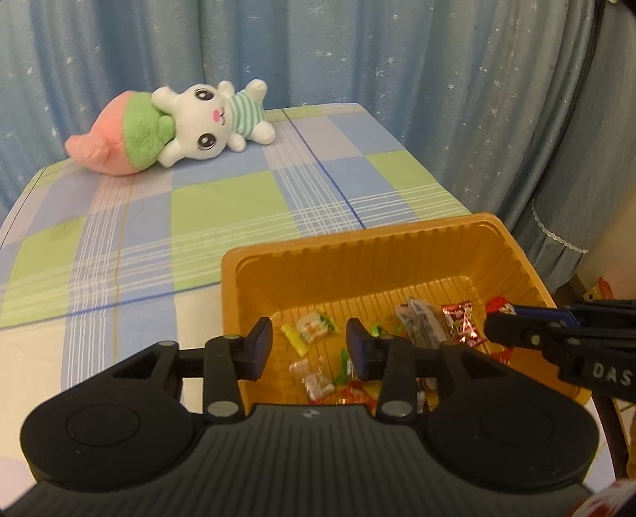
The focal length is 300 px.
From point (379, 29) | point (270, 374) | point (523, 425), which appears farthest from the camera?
point (379, 29)

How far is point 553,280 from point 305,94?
1.290 metres

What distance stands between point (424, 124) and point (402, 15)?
340 millimetres

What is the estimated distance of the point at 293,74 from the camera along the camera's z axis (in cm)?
58.5

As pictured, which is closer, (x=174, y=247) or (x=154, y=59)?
(x=174, y=247)

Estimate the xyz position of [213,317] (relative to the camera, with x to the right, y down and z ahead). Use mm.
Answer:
(-92, 62, 267)

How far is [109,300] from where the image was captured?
270mm

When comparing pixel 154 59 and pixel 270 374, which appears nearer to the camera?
pixel 270 374

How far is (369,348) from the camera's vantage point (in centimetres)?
9.9

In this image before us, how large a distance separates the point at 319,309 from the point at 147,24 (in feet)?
1.900

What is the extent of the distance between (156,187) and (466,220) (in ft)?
1.351

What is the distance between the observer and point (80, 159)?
38.8cm

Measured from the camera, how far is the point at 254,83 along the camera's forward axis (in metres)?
0.423

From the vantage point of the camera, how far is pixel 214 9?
0.415 meters

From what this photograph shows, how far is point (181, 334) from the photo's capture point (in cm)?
25.3

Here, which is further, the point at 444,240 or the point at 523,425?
the point at 444,240

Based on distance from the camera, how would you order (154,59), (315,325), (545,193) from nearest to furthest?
(315,325)
(154,59)
(545,193)

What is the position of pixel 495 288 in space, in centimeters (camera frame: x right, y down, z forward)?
(18.9, 3.7, 26.0)

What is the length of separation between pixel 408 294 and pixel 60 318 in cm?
39.2

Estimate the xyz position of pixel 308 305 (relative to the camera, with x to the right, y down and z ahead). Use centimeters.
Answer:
(-0.2, 5.0, 27.6)

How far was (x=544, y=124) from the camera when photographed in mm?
797

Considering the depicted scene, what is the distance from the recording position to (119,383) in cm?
6.1

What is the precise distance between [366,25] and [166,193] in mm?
610
